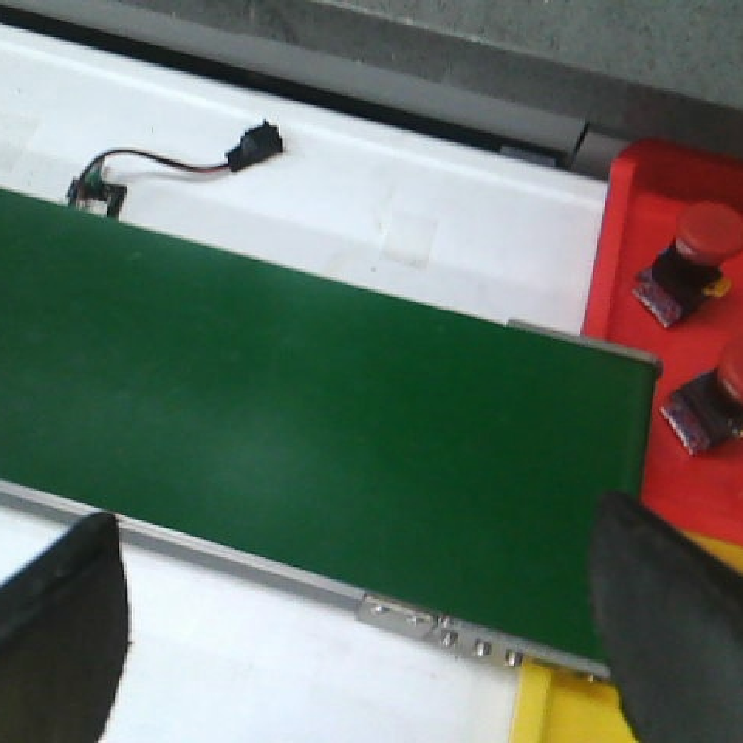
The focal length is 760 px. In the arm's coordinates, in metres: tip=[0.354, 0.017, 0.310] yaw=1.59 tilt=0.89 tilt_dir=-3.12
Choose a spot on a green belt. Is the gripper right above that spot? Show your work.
Green belt: at (217, 387)
Spot straight below the gripper: (371, 723)
Offset right in the picture ≈ -0.068 m
Offset up in the picture ≈ 0.140 m
Picture right, in the arm's axes = (cos(yaw), sin(yaw)) = (cos(1.59), sin(1.59)) = (-0.019, 1.000)
Picture up, in the arm's axes = (-sin(yaw), cos(yaw)) = (-1.000, -0.019)
Move = offset right × picture right + offset up × picture up = -0.068 × (-0.019, 1.000) + 0.140 × (-1.000, -0.019) = (-0.139, -0.071) m
New position = tip + move = (0.354, 0.017) + (-0.139, -0.071) = (0.215, -0.054) m
Distance to move = √((-0.139)² + (-0.071)²) = 0.156 m
Lined up (within 0.02 m)? 0.156 ≥ 0.02, so no
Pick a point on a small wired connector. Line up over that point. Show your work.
Small wired connector: at (246, 147)
Spot straight below the gripper: (371, 723)
Offset right in the picture ≈ -0.069 m
Offset up in the picture ≈ 0.342 m
Picture right, in the arm's axes = (cos(yaw), sin(yaw)) = (cos(1.59), sin(1.59)) = (-0.019, 1.000)
Picture up, in the arm's axes = (-sin(yaw), cos(yaw)) = (-1.000, -0.019)
Move = offset right × picture right + offset up × picture up = -0.069 × (-0.019, 1.000) + 0.342 × (-1.000, -0.019) = (-0.341, -0.075) m
New position = tip + move = (0.354, 0.017) + (-0.341, -0.075) = (0.013, -0.058) m
Distance to move = √((-0.341)² + (-0.075)²) = 0.349 m
Lined up before moving (within 0.02 m)? 0.349 ≥ 0.02, so no
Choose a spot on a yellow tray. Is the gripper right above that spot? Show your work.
Yellow tray: at (559, 714)
Spot straight below the gripper: (371, 723)
Offset right in the picture ≈ 0.091 m
Offset up in the picture ≈ 0.001 m
Picture right, in the arm's axes = (cos(yaw), sin(yaw)) = (cos(1.59), sin(1.59)) = (-0.019, 1.000)
Picture up, in the arm's axes = (-sin(yaw), cos(yaw)) = (-1.000, -0.019)
Move = offset right × picture right + offset up × picture up = 0.091 × (-0.019, 1.000) + 0.001 × (-1.000, -0.019) = (-0.003, 0.091) m
New position = tip + move = (0.354, 0.017) + (-0.003, 0.091) = (0.351, 0.108) m
Distance to move = √((-0.003)² + 0.091²) = 0.091 m
Lined up (within 0.02 m)? 0.091 ≥ 0.02, so no
